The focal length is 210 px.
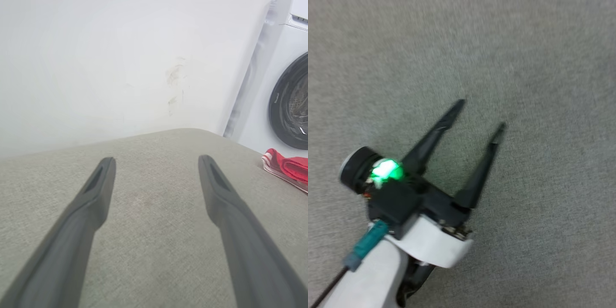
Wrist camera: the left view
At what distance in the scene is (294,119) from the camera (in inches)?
43.29

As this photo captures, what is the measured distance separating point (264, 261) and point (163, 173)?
0.249 m

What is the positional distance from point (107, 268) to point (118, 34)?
1.673 ft

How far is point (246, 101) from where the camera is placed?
1.119m

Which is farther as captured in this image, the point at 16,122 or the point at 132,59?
the point at 132,59

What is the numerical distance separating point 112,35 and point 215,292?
530 millimetres

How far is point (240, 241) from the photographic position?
2.47 inches

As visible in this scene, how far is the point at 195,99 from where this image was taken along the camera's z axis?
850 mm

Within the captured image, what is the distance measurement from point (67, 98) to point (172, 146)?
0.899 ft

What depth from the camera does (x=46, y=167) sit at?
0.276 metres

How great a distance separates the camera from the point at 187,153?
15.25 inches

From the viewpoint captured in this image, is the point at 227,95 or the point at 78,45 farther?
the point at 227,95

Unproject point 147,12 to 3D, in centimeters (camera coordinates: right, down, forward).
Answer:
(-1.6, -36.7, 52.5)

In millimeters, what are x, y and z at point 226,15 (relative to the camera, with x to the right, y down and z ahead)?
(274, -524, 747)

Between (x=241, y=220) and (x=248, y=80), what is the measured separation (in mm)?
1215

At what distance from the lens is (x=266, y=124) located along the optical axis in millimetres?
1135

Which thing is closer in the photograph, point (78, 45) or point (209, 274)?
point (209, 274)

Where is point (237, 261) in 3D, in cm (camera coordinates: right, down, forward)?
(2.5, 3.2, 6.2)

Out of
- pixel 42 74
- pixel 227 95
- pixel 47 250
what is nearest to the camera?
pixel 47 250

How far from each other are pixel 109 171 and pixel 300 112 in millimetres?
1319

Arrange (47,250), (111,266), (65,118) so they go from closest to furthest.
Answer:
(47,250) < (111,266) < (65,118)

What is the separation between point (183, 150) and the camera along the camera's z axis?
0.396 m

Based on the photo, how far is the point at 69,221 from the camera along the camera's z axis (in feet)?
0.234
